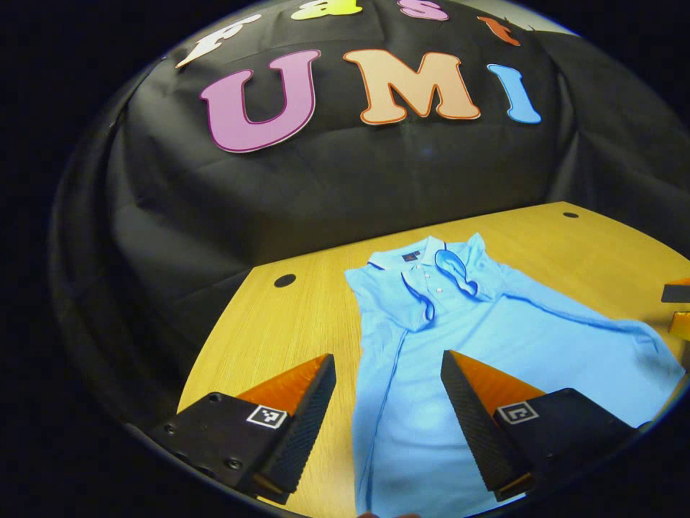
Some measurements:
Depth of the spot at pixel 390,262 from the viewer (cm)? Round it.
Answer: 45
Camera-to-spot at pixel 553,379 range (cm)? Round it.
Answer: 12
Please give distance of the spot at pixel 553,379 from the spot at pixel 297,402. Report lengths in cm. Round it.
Answer: 23
Who is nearer to the camera, the spot at pixel 501,360 or the spot at pixel 474,179?
Answer: spot at pixel 501,360
For this image, determine the depth of the spot at pixel 369,317. Report lengths in cm. Round it.
Answer: 31
Judging by depth only, is the spot at pixel 430,293 nearer to the viewer than the spot at pixel 297,402?
Answer: nope
